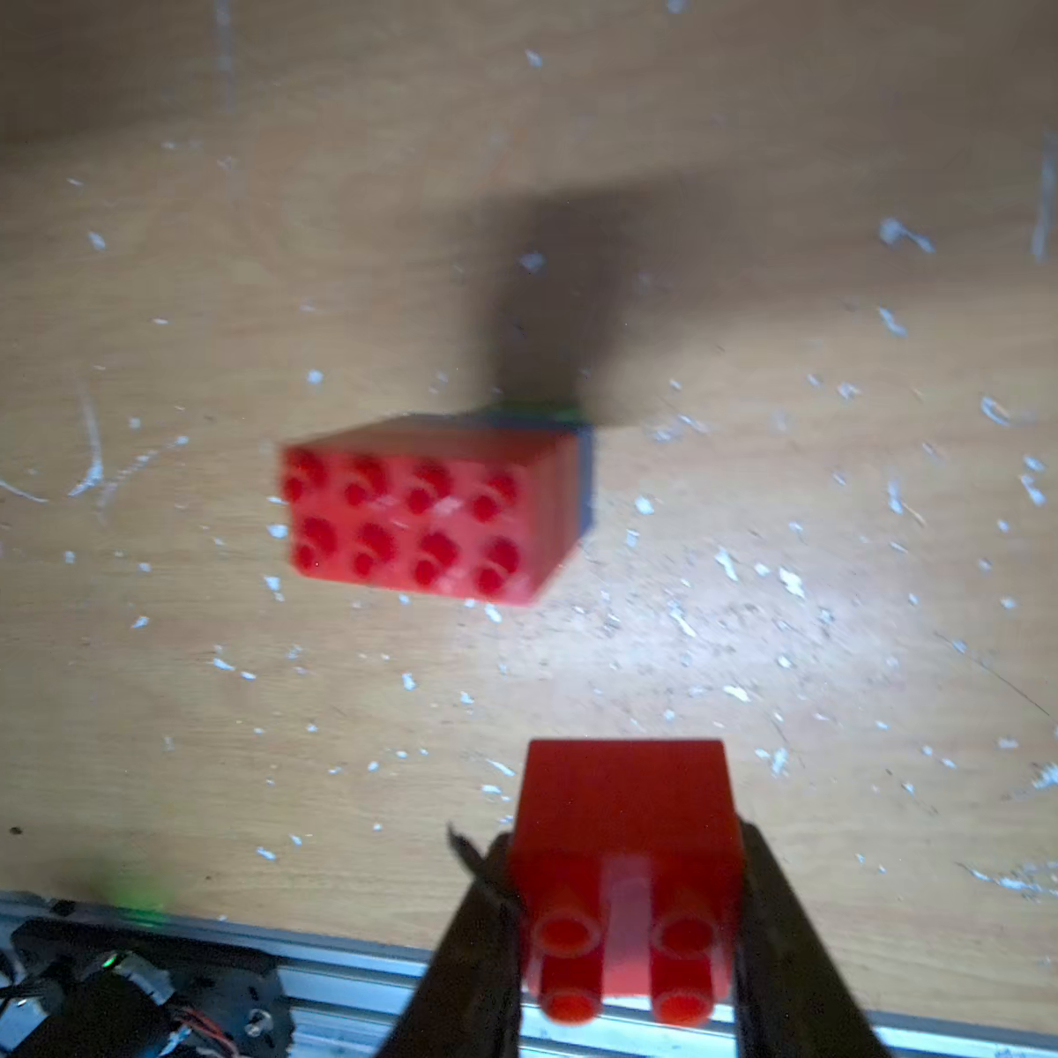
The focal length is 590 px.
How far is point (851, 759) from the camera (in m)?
0.234
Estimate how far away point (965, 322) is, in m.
0.185
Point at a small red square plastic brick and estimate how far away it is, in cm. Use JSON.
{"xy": [624, 843], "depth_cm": 7.8}
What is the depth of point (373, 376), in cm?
23.3
